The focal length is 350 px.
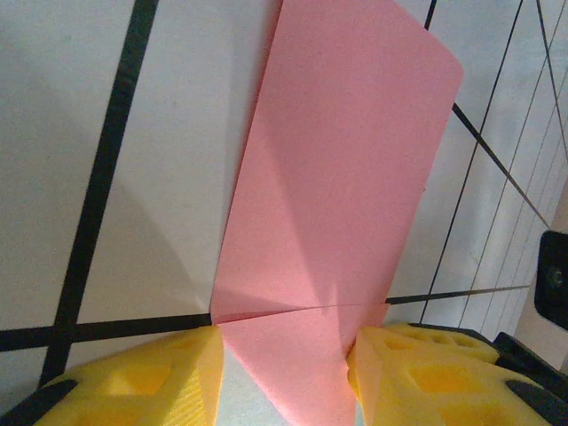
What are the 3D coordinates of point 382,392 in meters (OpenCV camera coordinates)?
(0.020, 0.037, 0.072)

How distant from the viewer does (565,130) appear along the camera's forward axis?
1.454 feet

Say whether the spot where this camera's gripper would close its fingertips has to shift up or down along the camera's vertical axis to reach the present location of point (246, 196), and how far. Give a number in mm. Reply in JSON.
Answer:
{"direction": "up", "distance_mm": 39}

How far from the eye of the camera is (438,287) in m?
0.224

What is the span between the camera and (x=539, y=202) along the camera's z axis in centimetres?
42.7

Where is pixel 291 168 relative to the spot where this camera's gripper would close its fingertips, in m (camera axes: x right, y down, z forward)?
(0.001, -0.047, 0.005)

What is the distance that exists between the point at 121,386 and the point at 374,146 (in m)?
0.105

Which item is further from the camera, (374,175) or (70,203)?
(374,175)

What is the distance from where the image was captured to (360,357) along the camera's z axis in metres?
0.093

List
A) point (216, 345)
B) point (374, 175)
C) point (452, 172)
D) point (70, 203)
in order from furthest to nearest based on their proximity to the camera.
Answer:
point (452, 172) → point (374, 175) → point (216, 345) → point (70, 203)

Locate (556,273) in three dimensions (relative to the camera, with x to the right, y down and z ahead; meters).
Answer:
(0.125, 0.027, 0.159)

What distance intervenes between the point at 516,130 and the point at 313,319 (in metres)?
0.243

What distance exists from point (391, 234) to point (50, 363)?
13.0 cm

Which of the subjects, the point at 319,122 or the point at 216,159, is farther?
the point at 319,122

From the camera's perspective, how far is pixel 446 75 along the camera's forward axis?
155 mm

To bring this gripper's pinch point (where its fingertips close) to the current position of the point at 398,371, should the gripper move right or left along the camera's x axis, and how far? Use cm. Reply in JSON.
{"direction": "right", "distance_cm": 2.1}

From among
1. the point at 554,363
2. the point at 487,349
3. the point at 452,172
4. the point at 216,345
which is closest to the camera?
the point at 216,345

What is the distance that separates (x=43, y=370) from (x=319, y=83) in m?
0.092

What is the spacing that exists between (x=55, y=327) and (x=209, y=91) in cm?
5.5

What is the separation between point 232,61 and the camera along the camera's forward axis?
0.254 ft

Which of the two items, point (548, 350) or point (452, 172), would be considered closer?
point (452, 172)

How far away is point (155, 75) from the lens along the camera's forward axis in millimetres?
66

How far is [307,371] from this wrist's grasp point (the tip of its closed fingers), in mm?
46

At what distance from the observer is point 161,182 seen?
0.072m

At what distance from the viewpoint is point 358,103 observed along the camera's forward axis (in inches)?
4.49

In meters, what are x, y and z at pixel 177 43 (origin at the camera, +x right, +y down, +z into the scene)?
(-0.020, -0.033, 0.068)

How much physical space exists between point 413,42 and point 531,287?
61.5cm
